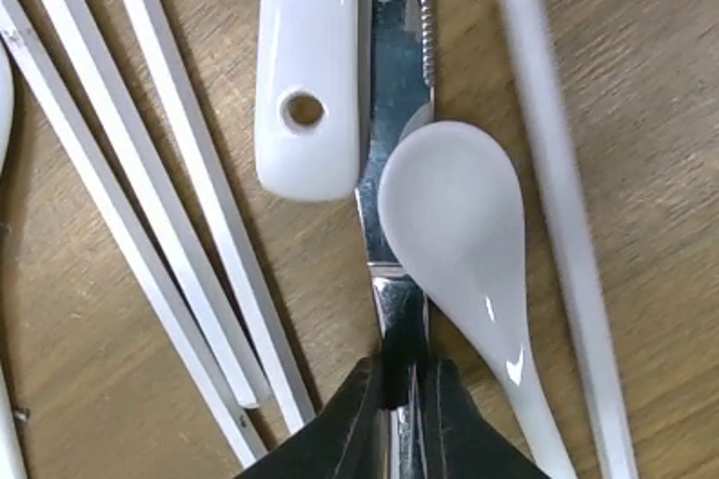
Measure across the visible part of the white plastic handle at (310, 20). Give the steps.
Actual size: about 1.6 cm
Endpoints: (261, 19), (359, 22)
Apparent size = sqrt((359 - 261)^2 + (22 - 19)^2) = 98 px
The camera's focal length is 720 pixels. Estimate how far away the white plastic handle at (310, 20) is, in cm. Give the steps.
Depth = focal length * actual size / apparent size = 720 * 1.6 / 98 = 11.8 cm
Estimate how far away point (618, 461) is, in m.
0.156
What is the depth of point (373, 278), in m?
0.138
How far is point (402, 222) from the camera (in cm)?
12.8
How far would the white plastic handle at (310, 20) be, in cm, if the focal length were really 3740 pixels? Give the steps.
Depth = focal length * actual size / apparent size = 3740 * 1.6 / 98 = 61.1 cm
